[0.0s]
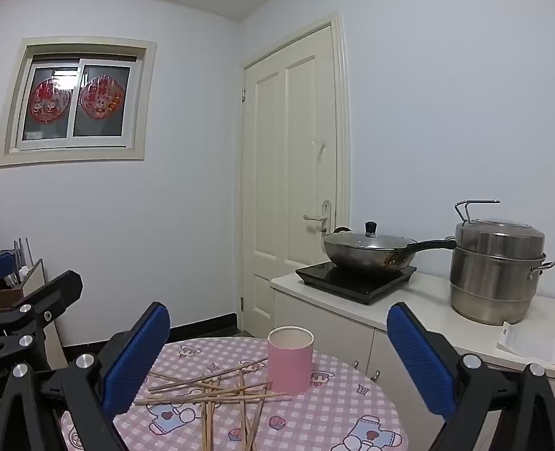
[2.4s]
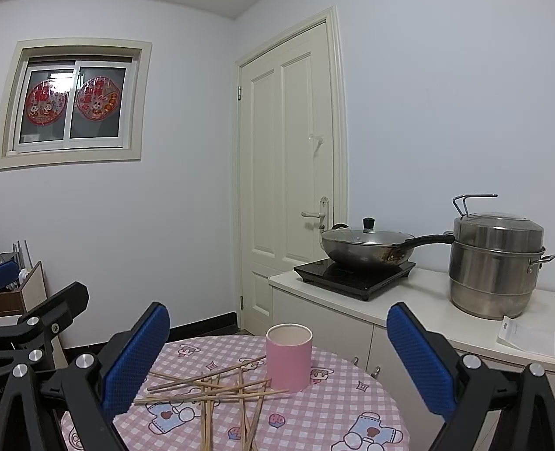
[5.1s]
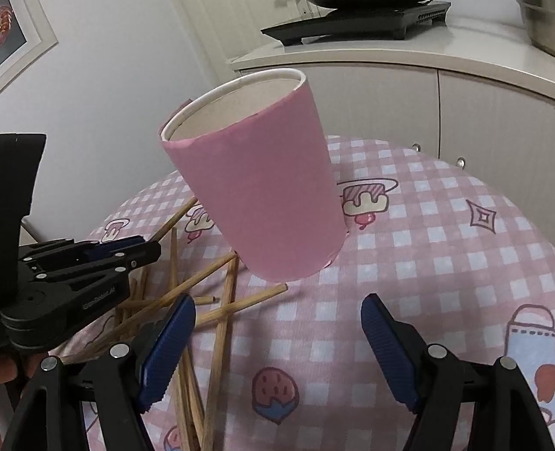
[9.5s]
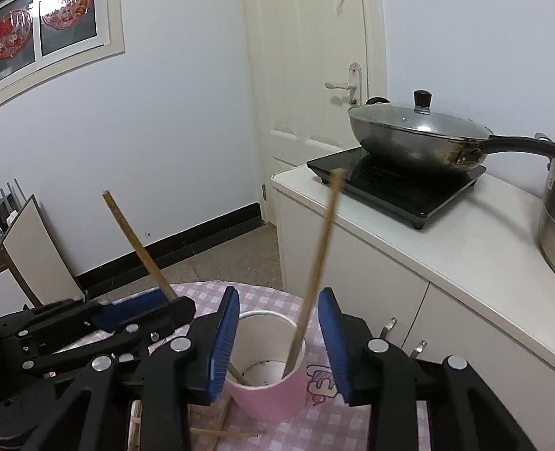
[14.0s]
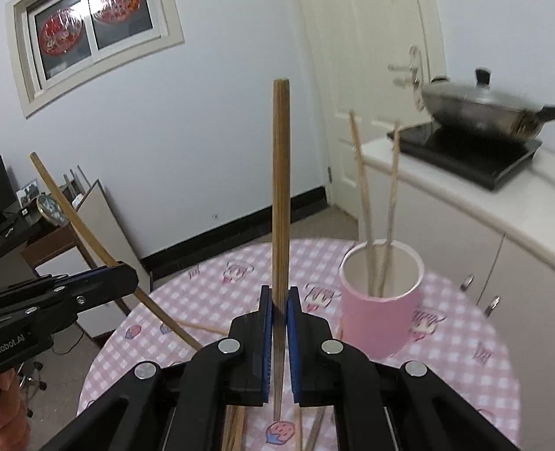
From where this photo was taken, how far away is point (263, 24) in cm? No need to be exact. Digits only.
126
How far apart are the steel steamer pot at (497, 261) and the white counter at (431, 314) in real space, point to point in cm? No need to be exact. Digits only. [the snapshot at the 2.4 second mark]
21
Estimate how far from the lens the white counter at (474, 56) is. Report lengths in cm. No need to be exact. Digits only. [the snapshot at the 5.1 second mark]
19
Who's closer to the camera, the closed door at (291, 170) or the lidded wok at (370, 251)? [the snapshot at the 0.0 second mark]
lidded wok
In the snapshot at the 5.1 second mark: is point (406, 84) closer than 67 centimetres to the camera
yes
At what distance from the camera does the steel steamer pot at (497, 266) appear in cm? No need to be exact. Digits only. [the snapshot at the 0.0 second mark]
46
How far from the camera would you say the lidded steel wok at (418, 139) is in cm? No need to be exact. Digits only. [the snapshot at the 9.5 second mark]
38
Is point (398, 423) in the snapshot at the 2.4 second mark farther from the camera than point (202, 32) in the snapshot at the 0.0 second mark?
no
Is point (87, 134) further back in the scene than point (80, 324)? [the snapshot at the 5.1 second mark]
yes
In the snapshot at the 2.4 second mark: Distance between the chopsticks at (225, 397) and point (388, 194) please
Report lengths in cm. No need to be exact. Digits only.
94
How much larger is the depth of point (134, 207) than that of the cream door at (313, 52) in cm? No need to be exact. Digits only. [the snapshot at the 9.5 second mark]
50
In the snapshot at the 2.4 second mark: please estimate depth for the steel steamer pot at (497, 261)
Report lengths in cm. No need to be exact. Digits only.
46
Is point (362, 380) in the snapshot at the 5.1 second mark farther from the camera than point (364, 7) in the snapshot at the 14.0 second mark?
no
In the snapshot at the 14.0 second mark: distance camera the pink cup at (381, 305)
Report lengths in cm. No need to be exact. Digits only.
21
